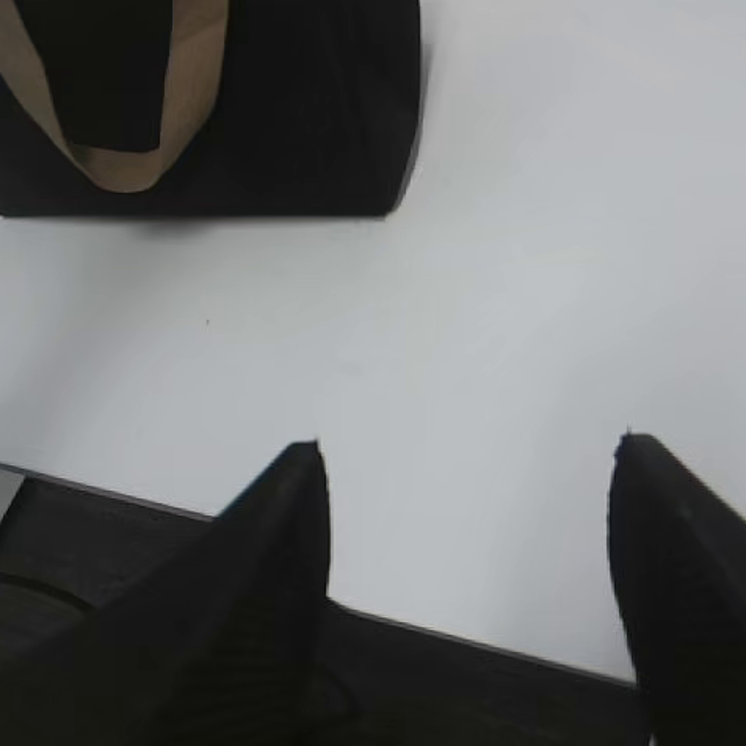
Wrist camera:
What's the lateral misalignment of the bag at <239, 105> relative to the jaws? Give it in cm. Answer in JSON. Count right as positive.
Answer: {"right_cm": -11.2}
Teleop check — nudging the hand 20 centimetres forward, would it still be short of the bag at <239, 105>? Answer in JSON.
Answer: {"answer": true}
